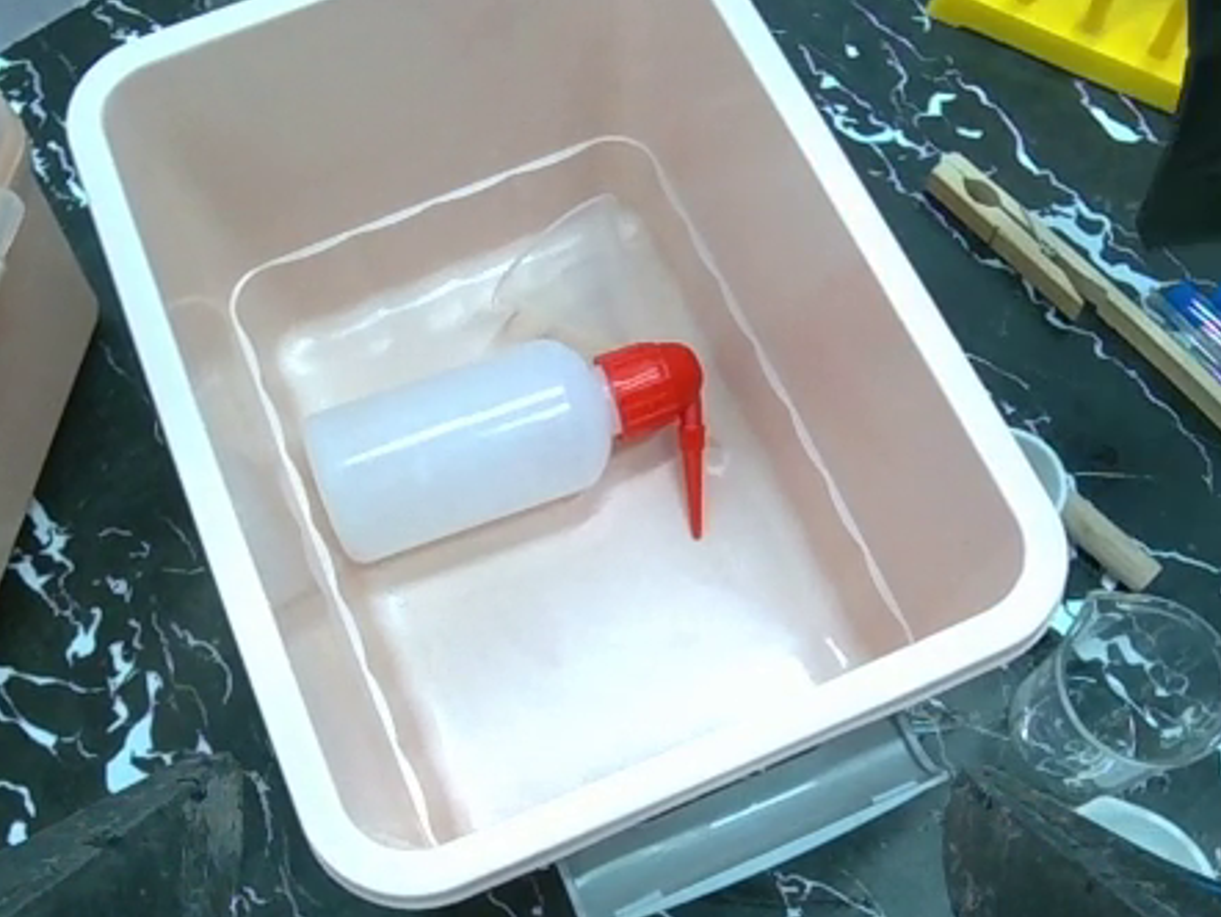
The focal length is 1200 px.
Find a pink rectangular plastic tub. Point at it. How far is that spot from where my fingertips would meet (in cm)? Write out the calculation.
Where the fingertips would meet: pixel (586, 783), depth ≈ 14.9 cm
Pink rectangular plastic tub: pixel (418, 153), depth ≈ 45.2 cm
Ahead = object depth - fingertip depth = 45.2 - 14.9 = 30.3 cm
Right of the fingertips ≈ -6.8 cm
Down from the fingertips ≈ -20.3 cm
Distance = √(ahead² + right² + down²) = √(30.3² + (-6.8)² + (-20.3)²) = 37.1 cm
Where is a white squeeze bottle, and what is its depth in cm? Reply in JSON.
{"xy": [451, 451], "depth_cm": 43.2}
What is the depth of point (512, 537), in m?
0.47
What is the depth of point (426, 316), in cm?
50.4
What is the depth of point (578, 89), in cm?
45.5
